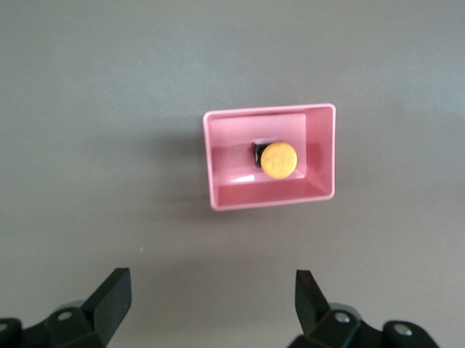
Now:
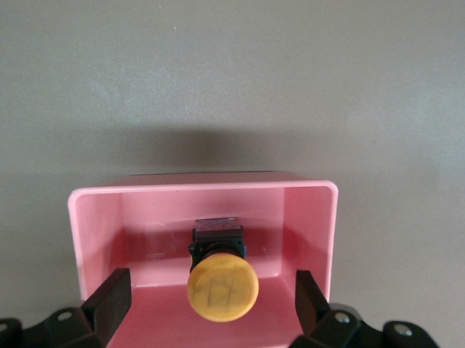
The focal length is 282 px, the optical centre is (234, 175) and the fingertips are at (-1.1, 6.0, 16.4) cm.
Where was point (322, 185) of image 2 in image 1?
[326, 106]
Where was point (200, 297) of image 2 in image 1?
[268, 164]
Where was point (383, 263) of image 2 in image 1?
[372, 168]
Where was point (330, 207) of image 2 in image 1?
[332, 121]
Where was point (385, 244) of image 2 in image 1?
[372, 157]
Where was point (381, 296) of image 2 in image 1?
[373, 189]
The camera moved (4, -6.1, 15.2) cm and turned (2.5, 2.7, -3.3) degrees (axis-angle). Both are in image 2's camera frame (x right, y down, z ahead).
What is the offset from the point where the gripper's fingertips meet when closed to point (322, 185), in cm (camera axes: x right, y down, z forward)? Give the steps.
In image 1: (326, 106)
Lens distortion: small
Corrected for the turn = (326, 106) rotated by (-2.5, -2.7, 3.3) degrees = (314, 125)
Shift in y = 125 − 185 = -60 px
Pixels from centre = 125 − 175 = -50 px
Depth = (focal length × move down − pixels from centre × move ahead) ÷ shift = (282 × (-6.1) − (-50) × 15.2) ÷ (-60) = (-1720.2 − (-760)) ÷ (-60) = -960.2 ÷ (-60) = 16.0 cm
Right of the camera = (x − centre x) × depth ÷ focal length = (322 − 234) × 16.0 ÷ 282 = 5.0 cm
Down from the camera = (y − centre y) × depth ÷ focal length = (185 − 175) × 16.0 ÷ 282 = 0.6 cm
Offset = (right, down, depth) − fingertips = (5.0, 0.6, 16.0) − (-1.1, 6.0, 16.4) = (6.1, -5.4, -0.4) cm
If I closed now, would that point be between the fingertips? no
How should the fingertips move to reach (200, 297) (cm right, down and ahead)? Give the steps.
In image 1: (268, 164)
Lens distortion: small
Corrected for the turn = (268, 164) rotated by (-2.5, -2.7, 3.3) degrees = (255, 178)
Shift in y = 178 − 297 = -119 px
Pixels from centre = 178 − 175 = 3 px
Depth = (focal length × move down − pixels from centre × move ahead) ÷ shift = (282 × (-6.1) − 3 × 15.2) ÷ (-119) = (-1720.2 − 45.6) ÷ (-119) = -1765.8 ÷ (-119) = 14.8 cm
Right of the camera = (x − centre x) × depth ÷ focal length = (200 − 234) × 14.8 ÷ 282 = -1.8 cm
Down from the camera = (y − centre y) × depth ÷ focal length = (297 − 175) × 14.8 ÷ 282 = 6.4 cm
Offset = (right, down, depth) − fingertips = (-1.8, 6.4, 14.8) − (-1.1, 6.0, 16.4) = (-0.7, 0.4, -1.6) cm
If I closed now, would that point be between the fingertips? yes
